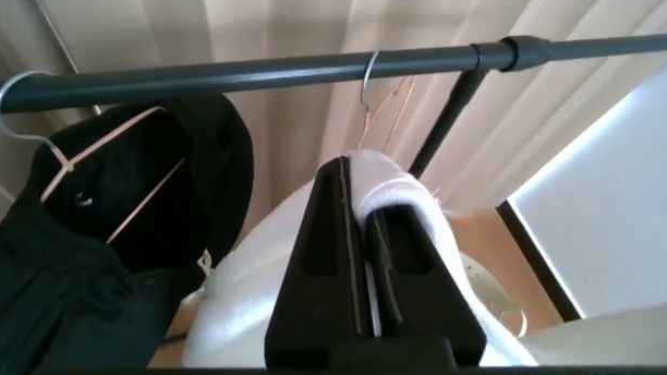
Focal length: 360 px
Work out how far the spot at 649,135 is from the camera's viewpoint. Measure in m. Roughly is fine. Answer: 1.1 metres.
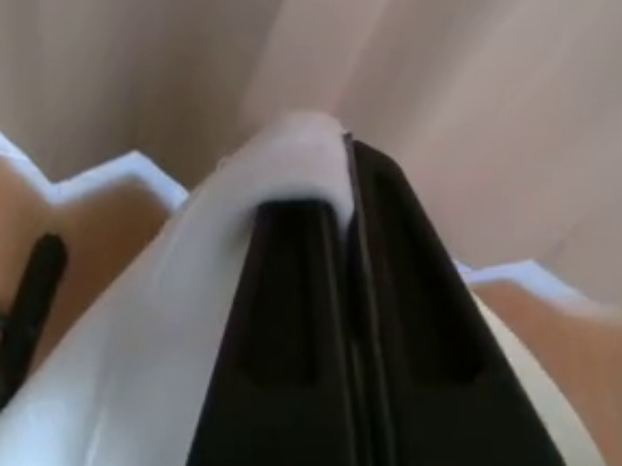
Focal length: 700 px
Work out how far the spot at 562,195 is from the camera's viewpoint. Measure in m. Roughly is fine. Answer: 0.8 metres.
